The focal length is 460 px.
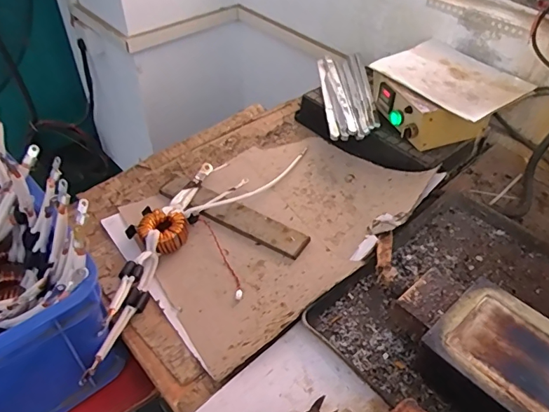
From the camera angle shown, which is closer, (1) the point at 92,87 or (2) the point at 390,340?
(2) the point at 390,340

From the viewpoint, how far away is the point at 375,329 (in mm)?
635

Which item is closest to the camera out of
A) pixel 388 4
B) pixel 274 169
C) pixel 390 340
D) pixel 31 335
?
pixel 31 335

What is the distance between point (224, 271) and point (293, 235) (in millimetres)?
136

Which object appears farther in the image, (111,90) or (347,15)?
(111,90)

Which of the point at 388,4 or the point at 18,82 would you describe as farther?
the point at 18,82

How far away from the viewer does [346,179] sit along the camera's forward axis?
0.89 meters

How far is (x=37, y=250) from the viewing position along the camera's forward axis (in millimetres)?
641

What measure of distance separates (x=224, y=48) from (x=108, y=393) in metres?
1.11

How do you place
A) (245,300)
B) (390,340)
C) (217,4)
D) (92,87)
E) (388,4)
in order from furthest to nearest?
(92,87), (217,4), (388,4), (245,300), (390,340)

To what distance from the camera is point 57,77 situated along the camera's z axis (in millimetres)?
1465

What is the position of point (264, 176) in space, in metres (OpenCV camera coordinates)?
(-0.019, -0.059, 0.906)

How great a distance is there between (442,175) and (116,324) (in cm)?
56.9

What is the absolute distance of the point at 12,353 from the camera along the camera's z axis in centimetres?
52.0

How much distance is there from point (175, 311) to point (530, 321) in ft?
1.59

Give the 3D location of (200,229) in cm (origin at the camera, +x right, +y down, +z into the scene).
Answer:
(-13.0, 4.2, 81.2)

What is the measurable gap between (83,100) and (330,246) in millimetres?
1313

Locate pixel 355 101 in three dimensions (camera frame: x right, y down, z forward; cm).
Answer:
(17.3, -22.2, 96.0)

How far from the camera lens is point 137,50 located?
1.31 meters

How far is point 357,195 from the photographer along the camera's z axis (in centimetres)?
85.8

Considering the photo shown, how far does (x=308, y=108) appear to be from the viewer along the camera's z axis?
1.02 meters

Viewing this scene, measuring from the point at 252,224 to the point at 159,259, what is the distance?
0.550ft

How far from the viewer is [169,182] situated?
889mm
